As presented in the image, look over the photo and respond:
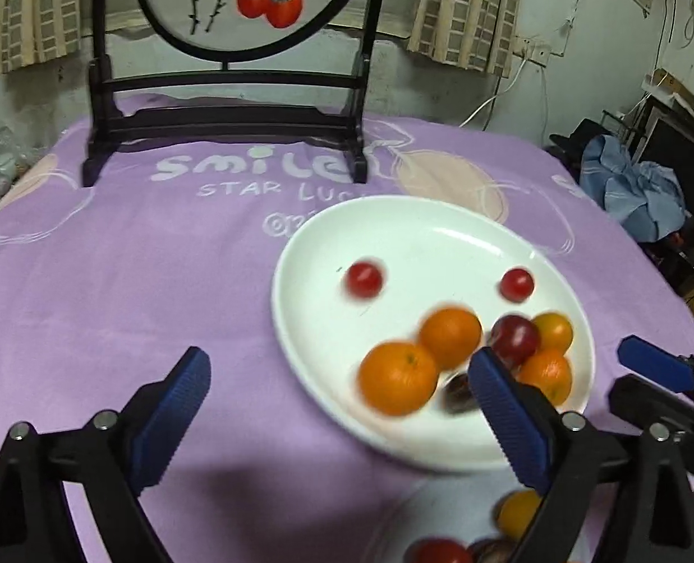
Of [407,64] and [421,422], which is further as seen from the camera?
[407,64]

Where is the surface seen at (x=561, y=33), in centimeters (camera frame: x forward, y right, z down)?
(84.3, 81.5, -89.6)

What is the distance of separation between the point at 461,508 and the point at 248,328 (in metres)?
0.183

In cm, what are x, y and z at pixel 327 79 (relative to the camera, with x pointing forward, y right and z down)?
(37.1, -2.3, -24.8)

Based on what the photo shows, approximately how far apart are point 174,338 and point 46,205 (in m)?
0.248

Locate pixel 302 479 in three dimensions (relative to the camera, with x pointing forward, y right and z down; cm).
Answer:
(16.7, -2.3, 11.0)

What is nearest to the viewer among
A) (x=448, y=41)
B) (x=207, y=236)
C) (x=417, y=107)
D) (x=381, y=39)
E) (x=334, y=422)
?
(x=334, y=422)

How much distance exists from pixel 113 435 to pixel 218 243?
23.7 cm

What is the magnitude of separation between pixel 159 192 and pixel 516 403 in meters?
0.361

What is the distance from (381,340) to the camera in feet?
0.785

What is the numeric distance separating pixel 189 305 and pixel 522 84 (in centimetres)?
129.7

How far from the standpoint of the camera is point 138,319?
213 millimetres

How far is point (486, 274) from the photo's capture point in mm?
308

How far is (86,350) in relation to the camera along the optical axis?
0.184 metres

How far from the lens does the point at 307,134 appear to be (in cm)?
41.8

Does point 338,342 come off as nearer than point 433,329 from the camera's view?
No

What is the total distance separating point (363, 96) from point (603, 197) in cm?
94.3

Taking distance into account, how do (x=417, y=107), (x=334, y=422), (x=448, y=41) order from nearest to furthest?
1. (x=334, y=422)
2. (x=448, y=41)
3. (x=417, y=107)

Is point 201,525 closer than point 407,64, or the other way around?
point 201,525

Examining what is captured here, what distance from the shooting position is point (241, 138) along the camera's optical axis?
413mm

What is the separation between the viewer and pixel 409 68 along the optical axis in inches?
36.41

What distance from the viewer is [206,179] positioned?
33.9cm

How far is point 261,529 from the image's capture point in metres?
0.142
